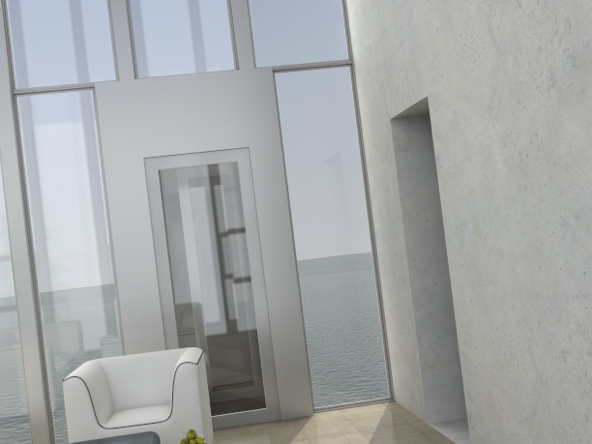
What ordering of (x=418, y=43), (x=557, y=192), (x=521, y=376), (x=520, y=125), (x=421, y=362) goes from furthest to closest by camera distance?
(x=421, y=362)
(x=418, y=43)
(x=521, y=376)
(x=520, y=125)
(x=557, y=192)

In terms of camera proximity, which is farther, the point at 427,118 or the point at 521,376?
the point at 427,118

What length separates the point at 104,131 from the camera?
6.44 metres

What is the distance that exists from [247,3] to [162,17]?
2.19 feet

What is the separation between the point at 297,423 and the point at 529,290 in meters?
2.97

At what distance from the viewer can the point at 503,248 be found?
4113mm

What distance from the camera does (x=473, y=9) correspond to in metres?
4.14

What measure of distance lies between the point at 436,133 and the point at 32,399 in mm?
3561

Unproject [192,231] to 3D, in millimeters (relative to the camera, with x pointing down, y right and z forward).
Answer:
(73, -791, 6534)

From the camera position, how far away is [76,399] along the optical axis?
5.16 m

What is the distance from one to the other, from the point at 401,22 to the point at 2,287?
11.5 feet

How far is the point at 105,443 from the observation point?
15.2 feet

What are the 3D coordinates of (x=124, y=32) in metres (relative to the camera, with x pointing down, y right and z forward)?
(-1.43, -1.30, 6.48)

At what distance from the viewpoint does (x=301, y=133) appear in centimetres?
675

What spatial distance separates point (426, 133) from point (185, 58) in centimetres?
201

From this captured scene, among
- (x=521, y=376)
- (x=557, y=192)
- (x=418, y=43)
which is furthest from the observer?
(x=418, y=43)

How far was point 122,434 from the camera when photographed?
5.17 m

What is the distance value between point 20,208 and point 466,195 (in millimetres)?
3441

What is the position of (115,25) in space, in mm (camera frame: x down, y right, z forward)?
(-1482, -1362, 6475)

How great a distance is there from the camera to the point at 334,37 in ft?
22.4

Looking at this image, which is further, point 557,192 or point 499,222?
point 499,222

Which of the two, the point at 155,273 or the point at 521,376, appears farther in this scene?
the point at 155,273

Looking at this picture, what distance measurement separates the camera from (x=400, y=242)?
5997mm
